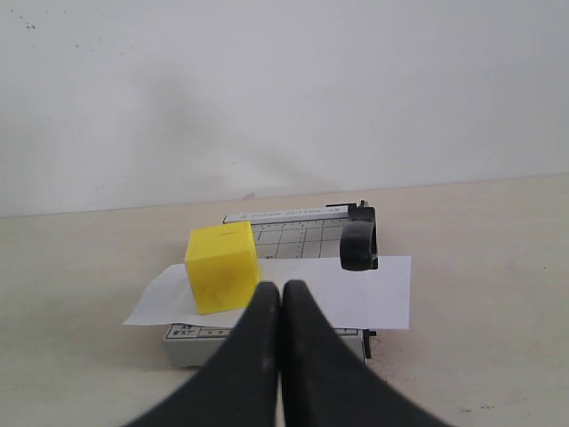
need width of the yellow cube
6.4 centimetres
Now find how far the yellow cube at pixel x=222, y=262 is from the paper at pixel x=360, y=300.
12.7 centimetres
Estimate how far from the lens the paper is.
39.1 centimetres
